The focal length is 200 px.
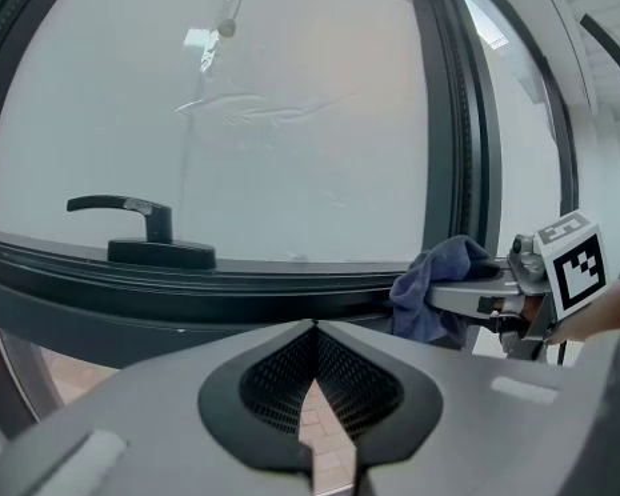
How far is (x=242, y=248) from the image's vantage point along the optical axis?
0.803ft

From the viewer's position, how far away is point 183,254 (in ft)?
0.588

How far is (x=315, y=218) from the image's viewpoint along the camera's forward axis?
270mm

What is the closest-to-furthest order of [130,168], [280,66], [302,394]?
[302,394] < [130,168] < [280,66]

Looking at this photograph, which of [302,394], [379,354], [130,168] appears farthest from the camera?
[130,168]

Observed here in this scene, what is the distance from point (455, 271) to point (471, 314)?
0.050m

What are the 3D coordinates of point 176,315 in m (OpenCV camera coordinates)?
(-0.121, 0.064, 0.162)

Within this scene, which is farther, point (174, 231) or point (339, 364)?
point (174, 231)

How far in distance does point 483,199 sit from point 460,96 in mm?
186

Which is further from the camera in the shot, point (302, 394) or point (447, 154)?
point (447, 154)

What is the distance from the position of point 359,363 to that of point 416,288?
0.142 m

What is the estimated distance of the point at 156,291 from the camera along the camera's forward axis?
0.500ft

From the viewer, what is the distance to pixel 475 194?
0.262m

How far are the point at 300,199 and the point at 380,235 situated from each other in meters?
0.143

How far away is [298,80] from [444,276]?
31.7 cm

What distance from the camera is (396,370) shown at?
0.213ft

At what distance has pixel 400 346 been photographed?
8.0cm

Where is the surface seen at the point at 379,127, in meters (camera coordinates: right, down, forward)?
(0.113, -0.193, 0.280)

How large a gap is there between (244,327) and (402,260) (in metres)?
0.273

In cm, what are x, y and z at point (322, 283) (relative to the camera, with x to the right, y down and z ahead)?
(1.3, 3.7, 21.0)

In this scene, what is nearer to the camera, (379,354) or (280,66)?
(379,354)

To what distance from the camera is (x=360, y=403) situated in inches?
3.00

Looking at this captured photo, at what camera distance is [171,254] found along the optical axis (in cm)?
17.4
